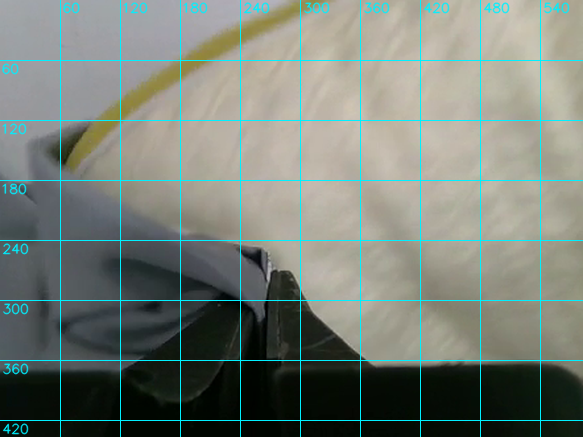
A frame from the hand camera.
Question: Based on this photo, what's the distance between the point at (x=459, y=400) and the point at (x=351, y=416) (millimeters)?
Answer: 7 millimetres.

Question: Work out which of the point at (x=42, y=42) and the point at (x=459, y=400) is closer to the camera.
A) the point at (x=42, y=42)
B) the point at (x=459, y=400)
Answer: B

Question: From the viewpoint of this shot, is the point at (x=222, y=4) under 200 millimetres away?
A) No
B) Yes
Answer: A

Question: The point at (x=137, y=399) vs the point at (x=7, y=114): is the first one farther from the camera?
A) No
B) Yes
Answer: A

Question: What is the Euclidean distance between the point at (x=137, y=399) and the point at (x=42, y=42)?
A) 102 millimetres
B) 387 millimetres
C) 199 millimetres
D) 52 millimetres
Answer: B

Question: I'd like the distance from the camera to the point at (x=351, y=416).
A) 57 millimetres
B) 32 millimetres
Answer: B

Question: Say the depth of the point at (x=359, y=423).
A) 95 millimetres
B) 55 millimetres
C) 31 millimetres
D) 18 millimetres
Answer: C

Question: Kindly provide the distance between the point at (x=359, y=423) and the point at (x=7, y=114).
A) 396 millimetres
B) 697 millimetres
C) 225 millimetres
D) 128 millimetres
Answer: A

